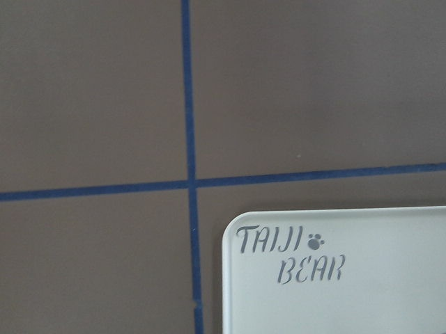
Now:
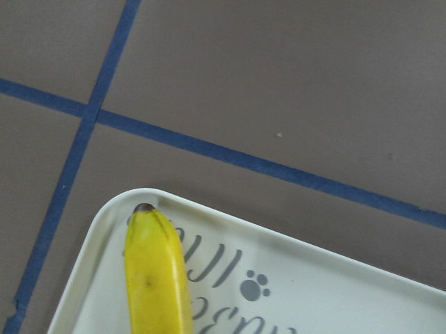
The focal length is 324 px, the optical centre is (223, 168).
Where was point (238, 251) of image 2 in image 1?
[300, 227]
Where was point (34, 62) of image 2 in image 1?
[147, 167]
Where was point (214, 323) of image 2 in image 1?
[301, 268]
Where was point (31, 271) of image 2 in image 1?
[196, 280]
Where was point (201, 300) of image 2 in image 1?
[291, 259]
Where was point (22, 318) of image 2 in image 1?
[201, 306]
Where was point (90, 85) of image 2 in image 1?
[184, 168]
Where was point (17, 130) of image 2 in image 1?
[155, 209]
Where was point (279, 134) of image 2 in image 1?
[299, 155]
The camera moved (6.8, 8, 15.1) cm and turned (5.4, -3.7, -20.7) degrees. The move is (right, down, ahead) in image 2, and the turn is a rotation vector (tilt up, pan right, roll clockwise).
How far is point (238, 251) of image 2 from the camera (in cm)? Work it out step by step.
Match in image 1: (300, 227)
Lens distortion: small
Without the rotation = (300, 227) rotated by (-5.4, 3.7, 20.7) degrees = (292, 288)
Shift in x = 292 − 238 = 54 px
Pixels from centre = 292 − 223 = 69 px
Depth = (focal length × move right − pixels from centre × move ahead) / shift = (324 × 6.8 − 69 × 15.1) / 54 = (2203.2 − 1041.9) / 54 = 1161.3 / 54 = 21.5 cm
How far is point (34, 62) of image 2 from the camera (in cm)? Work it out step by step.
Match in image 1: (147, 167)
Lens distortion: small
Without the rotation = (147, 167) rotated by (-5.4, 3.7, 20.7) degrees = (168, 174)
Shift in x = 168 − 34 = 134 px
Pixels from centre = 168 − 223 = -55 px
Depth = (focal length × move right − pixels from centre × move ahead) / shift = (324 × 6.8 − (-55) × 15.1) / 134 = (2203.2 − (-830.5)) / 134 = 3033.7 / 134 = 22.6 cm
